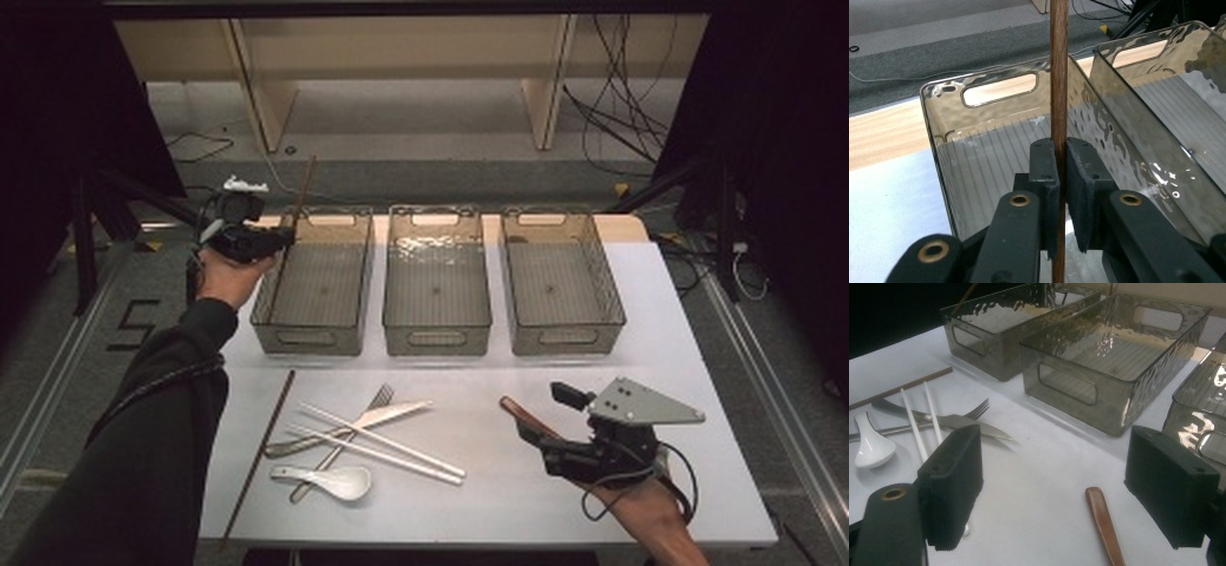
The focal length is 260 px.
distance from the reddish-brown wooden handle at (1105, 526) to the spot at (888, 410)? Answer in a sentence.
The distance from the reddish-brown wooden handle at (1105, 526) to the spot at (888, 410) is 31.2 cm.
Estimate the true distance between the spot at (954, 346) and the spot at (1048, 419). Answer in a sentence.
As the crow flies, the spot at (954, 346) to the spot at (1048, 419) is 23.1 cm.
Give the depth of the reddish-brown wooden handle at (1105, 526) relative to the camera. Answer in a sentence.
In this image, the depth of the reddish-brown wooden handle at (1105, 526) is roughly 21.4 cm.
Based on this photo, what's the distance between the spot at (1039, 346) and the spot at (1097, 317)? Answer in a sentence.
The estimated distance from the spot at (1097, 317) to the spot at (1039, 346) is 15.6 cm.
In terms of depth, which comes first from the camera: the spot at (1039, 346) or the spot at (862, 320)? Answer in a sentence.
Between the spot at (1039, 346) and the spot at (862, 320), the one more in the foreground is the spot at (1039, 346).
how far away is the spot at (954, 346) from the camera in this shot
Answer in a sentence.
Looking through the camera, the spot at (954, 346) is about 43.6 cm away.
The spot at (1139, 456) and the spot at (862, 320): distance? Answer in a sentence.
As the crow flies, the spot at (1139, 456) to the spot at (862, 320) is 72.1 cm.
